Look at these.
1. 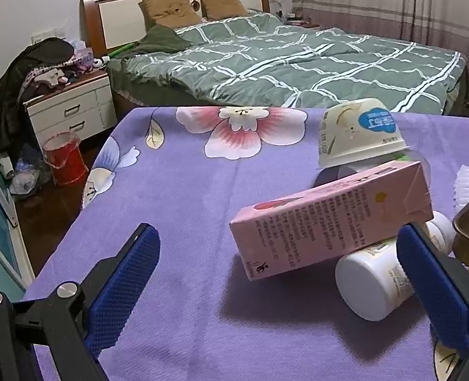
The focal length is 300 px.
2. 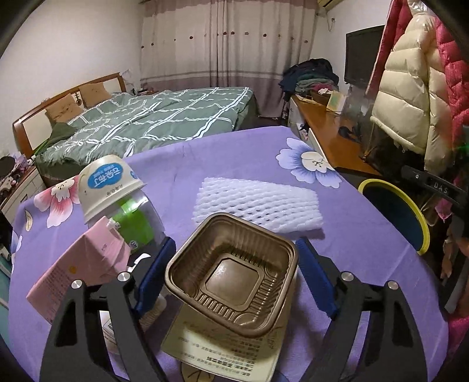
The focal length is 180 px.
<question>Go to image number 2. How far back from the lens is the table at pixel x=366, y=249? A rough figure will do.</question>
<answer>16 cm</answer>
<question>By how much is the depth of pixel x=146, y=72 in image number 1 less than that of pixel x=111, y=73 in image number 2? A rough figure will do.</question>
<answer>43 cm</answer>
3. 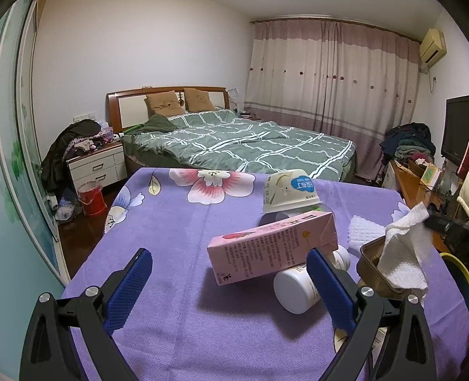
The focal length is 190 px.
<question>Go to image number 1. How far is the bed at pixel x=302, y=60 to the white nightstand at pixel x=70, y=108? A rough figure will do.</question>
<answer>138 cm</answer>
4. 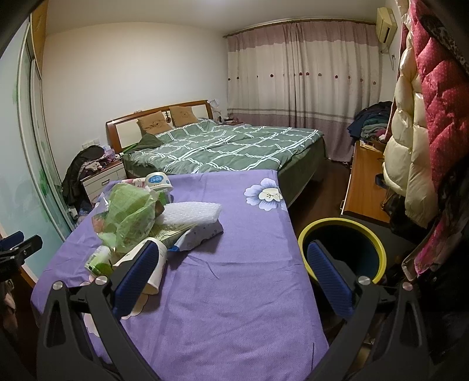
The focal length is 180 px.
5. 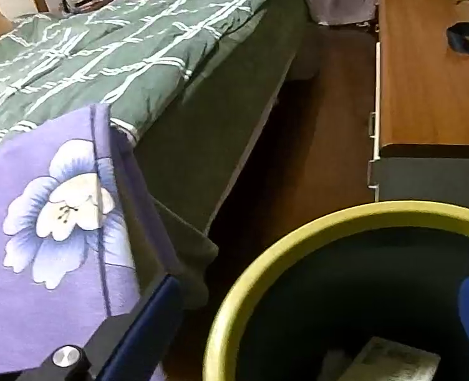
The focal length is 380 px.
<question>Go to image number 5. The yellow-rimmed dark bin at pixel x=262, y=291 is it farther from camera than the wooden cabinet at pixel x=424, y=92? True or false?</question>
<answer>false</answer>
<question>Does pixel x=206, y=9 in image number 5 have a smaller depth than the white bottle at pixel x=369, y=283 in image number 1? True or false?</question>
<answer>false</answer>
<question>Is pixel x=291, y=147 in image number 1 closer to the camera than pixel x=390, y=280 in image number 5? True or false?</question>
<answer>false</answer>
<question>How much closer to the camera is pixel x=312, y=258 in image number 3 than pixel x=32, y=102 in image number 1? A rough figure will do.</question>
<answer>128 cm</answer>
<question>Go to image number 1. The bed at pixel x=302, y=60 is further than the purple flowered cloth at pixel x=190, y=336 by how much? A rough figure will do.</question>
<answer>110 cm</answer>
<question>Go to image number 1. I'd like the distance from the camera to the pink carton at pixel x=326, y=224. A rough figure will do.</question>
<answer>16 cm</answer>
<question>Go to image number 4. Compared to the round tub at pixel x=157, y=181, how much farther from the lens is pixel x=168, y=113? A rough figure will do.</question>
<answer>205 cm</answer>
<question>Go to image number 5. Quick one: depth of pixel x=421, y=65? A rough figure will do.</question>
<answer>69 cm</answer>
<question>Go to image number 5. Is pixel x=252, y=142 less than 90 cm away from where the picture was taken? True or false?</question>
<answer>false</answer>
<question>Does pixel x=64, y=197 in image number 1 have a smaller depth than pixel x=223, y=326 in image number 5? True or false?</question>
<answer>false</answer>
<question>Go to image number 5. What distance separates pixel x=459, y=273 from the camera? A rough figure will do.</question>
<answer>25 cm</answer>
